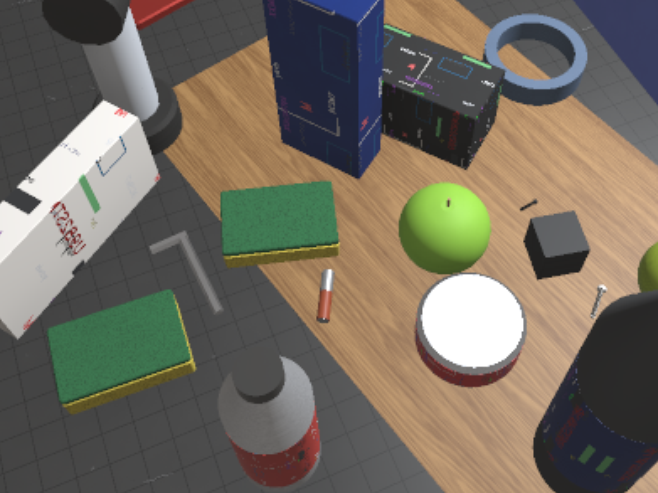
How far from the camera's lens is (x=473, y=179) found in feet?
2.416

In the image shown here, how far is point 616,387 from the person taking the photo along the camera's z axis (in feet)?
1.433

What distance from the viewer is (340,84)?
64.0 centimetres

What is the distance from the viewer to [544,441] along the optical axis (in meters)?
0.576

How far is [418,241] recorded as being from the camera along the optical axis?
646 millimetres

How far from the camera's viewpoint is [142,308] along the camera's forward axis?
0.654 meters

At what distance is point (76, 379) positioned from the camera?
62.8cm

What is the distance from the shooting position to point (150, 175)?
28.82 inches
